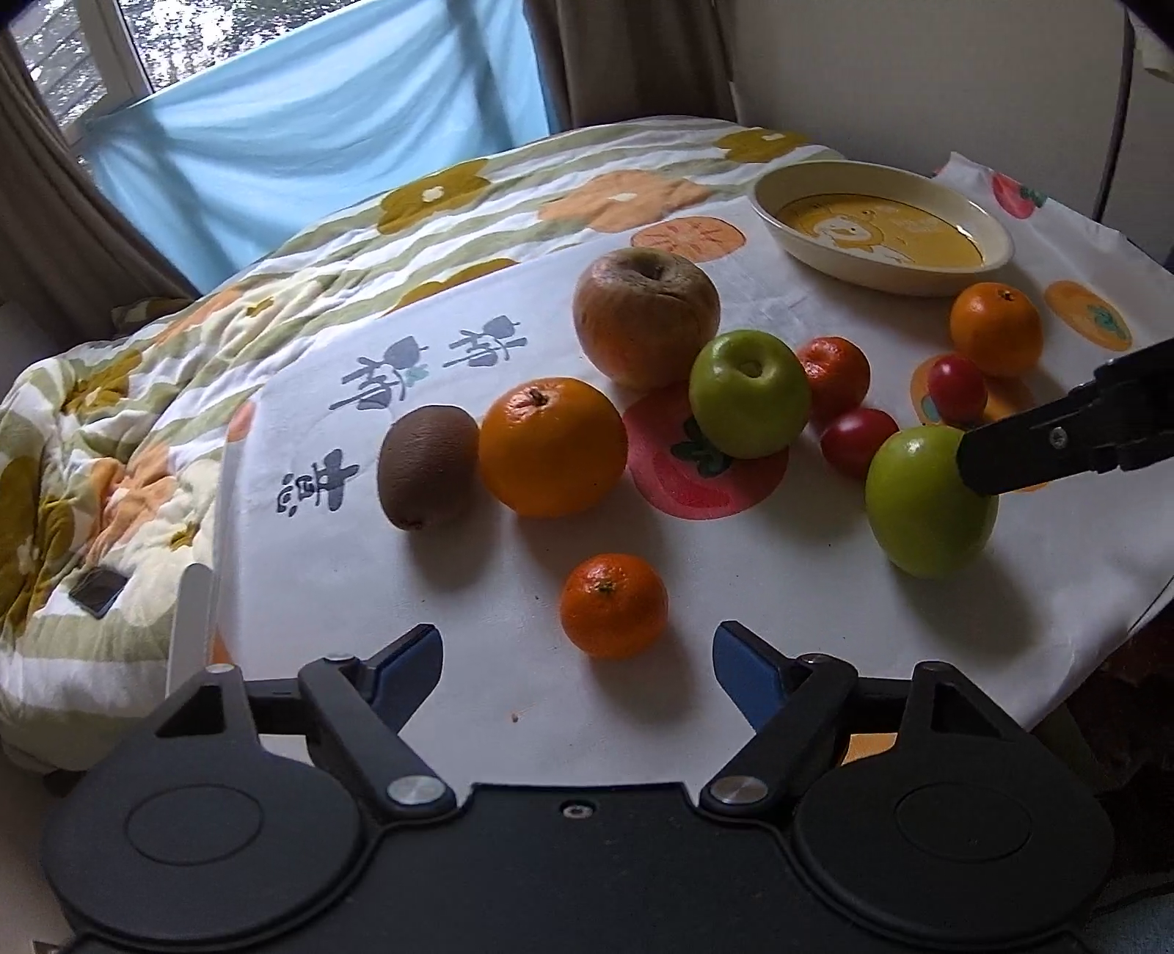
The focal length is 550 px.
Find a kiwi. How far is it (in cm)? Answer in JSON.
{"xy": [428, 464], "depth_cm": 22.3}
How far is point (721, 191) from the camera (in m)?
0.804
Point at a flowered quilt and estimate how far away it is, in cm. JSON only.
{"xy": [147, 412], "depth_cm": 77.2}
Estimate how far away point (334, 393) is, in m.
0.330
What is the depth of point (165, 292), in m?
1.187
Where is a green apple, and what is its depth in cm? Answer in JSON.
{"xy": [749, 402], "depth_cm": 20.0}
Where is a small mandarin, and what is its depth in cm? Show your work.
Location: (613, 604)
Edge pixels: (558, 607), (668, 607)
Apparent size = 668 - 558 = 110 px
True size ~ 3.7 cm
Distance from the camera = focal length * true size / apparent size = 550 * 3.7 / 110 = 18.5 cm
